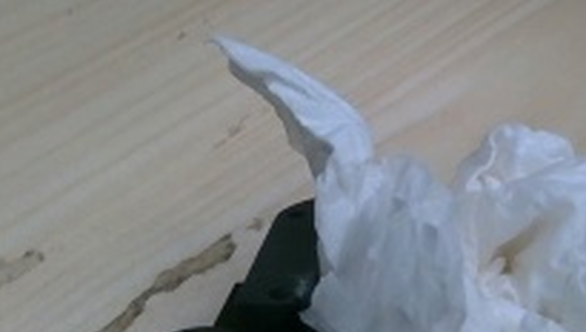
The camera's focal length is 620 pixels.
1. How far would I have to move to get from pixel (450, 35) to pixel (467, 1) in a straight line in inches?
roughly 0.6 in
2. farther from camera: the crumpled tissue near (475, 304) than pixel (118, 321)? True or false? Write None for anything that's not in the picture.
False
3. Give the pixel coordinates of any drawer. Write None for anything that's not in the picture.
None
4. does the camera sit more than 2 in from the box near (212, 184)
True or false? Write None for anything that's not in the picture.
None
